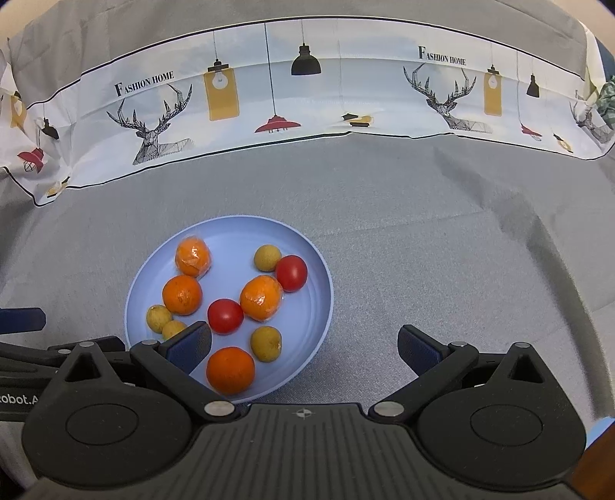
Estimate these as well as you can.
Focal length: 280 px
Q1. If you measured straight from the spot at pixel (x=462, y=145) to the wrapped orange at (x=193, y=257) with a ruler, what would you get?
A1. Best guess: 0.465 m.

Q2. Estimate depth: the spot at pixel (x=462, y=145).
A2. It's roughly 0.428 m from the lens.

Q3. How far does the wrapped orange at (x=193, y=257) lie from the point of view of this shot?
A3. The camera is 0.269 m from the wrapped orange at (x=193, y=257).

Q4. Would the spot at pixel (x=91, y=111) be farther from the viewpoint than the spot at pixel (x=404, y=249)?
A4. yes

Q5. Please report the distance between the lens and the spot at pixel (x=411, y=35).
A5. The depth is 0.426 m.

Q6. Measure the straight-line distance from the spot at pixel (x=91, y=111) to the spot at pixel (x=411, y=35).
A6. My estimate is 0.684 m.

Q7. What's the distance between the spot at pixel (x=404, y=249) and the spot at pixel (x=328, y=15)?
A7. About 0.462 m, straight-line.

